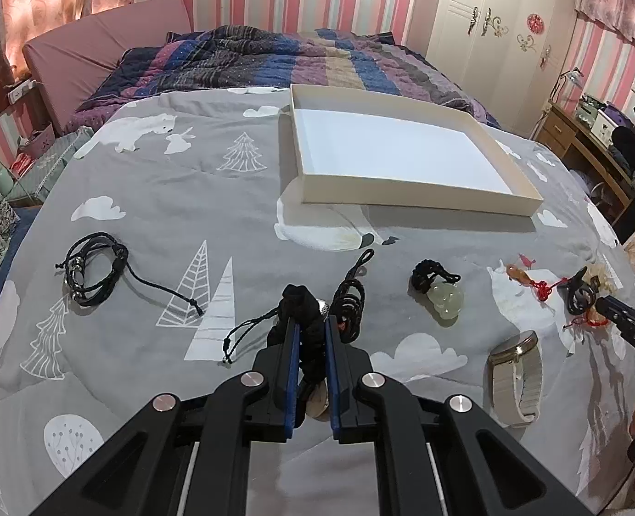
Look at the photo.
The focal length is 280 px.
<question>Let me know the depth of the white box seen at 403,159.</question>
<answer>Around 33.7 centimeters.</answer>
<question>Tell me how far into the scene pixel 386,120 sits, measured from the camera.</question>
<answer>Around 40.0 centimeters.</answer>
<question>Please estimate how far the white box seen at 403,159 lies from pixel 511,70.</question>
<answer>Around 280.3 centimeters.</answer>
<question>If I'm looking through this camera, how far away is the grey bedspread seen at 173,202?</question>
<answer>Around 24.4 centimeters.</answer>
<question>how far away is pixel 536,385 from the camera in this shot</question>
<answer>Around 16.4 centimeters.</answer>
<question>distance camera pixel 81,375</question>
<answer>Around 13.7 centimeters.</answer>
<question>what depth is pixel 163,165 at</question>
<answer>Around 27.7 centimeters.</answer>
